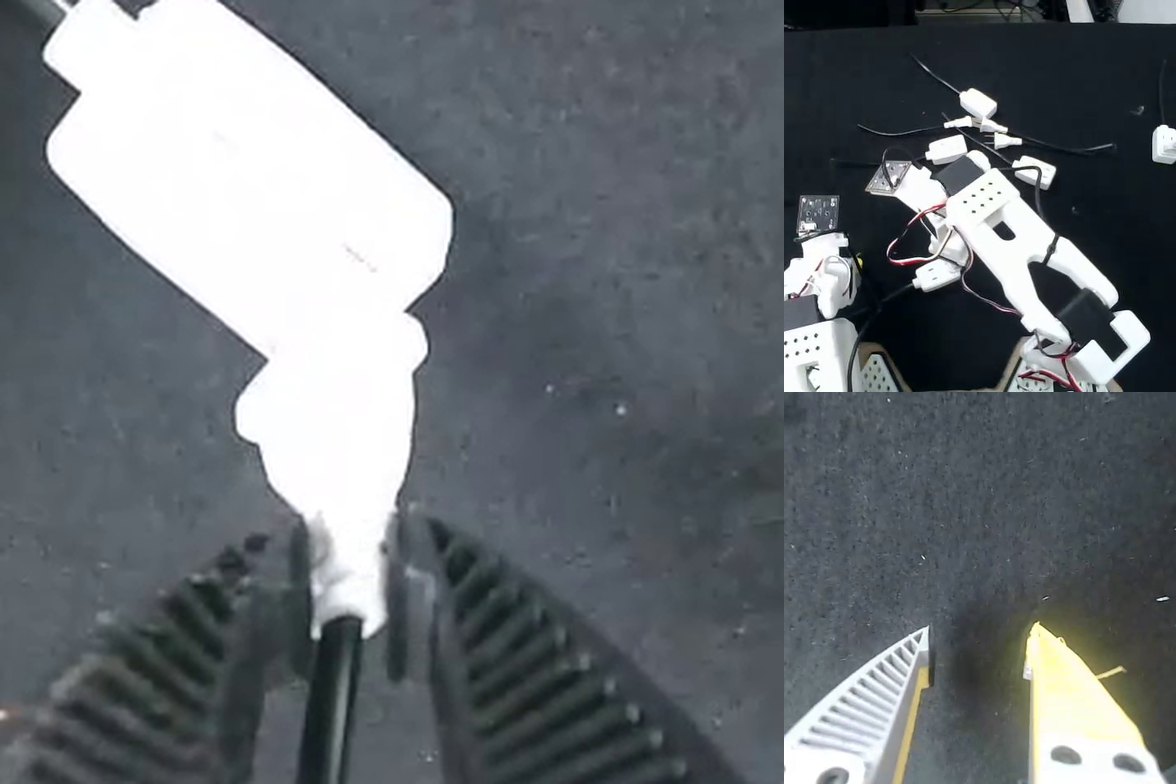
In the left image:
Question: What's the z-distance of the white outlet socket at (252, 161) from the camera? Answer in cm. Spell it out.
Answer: Fourteen centimetres

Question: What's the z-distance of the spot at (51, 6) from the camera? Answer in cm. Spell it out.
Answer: Sixteen centimetres

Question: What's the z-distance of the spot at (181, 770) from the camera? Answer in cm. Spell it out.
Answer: Nine centimetres

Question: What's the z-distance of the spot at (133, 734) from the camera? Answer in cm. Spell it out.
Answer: Nine centimetres

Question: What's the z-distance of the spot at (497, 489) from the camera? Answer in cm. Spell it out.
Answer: Nineteen centimetres

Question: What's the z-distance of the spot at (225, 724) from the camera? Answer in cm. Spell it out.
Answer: Ten centimetres

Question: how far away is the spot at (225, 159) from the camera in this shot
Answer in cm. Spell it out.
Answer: Fourteen centimetres

